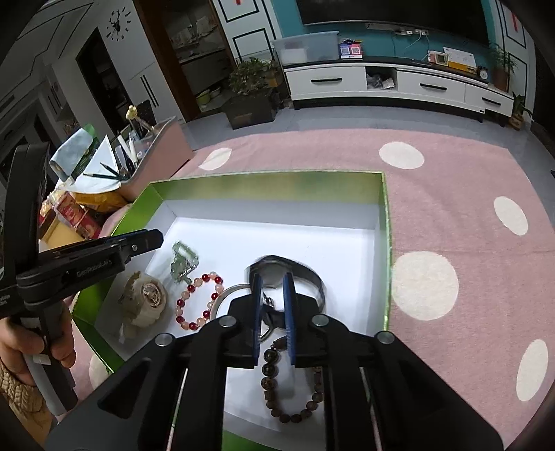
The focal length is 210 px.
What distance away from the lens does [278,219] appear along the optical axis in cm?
23.2

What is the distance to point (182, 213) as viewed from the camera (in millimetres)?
285

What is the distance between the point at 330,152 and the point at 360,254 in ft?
0.595

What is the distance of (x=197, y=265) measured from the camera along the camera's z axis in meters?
0.231

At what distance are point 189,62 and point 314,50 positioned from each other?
204.8cm

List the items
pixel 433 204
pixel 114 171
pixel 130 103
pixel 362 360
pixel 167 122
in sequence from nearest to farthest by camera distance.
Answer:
pixel 362 360, pixel 433 204, pixel 114 171, pixel 167 122, pixel 130 103

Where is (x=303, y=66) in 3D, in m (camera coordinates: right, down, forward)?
(0.209, -1.154, 1.232)

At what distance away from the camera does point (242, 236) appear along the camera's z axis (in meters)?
0.242

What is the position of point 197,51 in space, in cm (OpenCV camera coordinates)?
(-140.4, -315.8, 271.4)

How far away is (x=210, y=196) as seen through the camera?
23.5 centimetres

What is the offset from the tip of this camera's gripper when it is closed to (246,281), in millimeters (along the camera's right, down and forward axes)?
(-29, 18, 74)

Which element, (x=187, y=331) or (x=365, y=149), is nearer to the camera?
(x=187, y=331)

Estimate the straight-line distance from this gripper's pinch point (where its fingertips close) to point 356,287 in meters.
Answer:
0.083

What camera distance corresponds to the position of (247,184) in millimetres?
203

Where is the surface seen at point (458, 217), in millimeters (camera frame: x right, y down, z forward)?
(210, -10, 177)

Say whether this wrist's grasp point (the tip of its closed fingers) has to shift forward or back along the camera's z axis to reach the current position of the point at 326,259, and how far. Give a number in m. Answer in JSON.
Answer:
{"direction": "forward", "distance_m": 0.067}

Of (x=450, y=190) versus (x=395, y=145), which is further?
(x=395, y=145)

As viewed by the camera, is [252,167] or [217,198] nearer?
[217,198]

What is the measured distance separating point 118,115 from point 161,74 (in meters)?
1.762

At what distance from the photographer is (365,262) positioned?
0.181 m

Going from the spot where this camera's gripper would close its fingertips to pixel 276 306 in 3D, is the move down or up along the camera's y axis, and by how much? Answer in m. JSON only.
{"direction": "down", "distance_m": 0.035}

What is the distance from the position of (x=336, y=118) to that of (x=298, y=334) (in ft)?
5.082

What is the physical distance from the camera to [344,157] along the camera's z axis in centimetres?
29.1

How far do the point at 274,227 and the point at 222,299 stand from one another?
0.097m

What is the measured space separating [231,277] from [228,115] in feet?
5.433

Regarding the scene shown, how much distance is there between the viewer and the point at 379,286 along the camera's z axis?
12.3cm

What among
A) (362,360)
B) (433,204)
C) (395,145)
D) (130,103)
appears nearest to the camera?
(362,360)
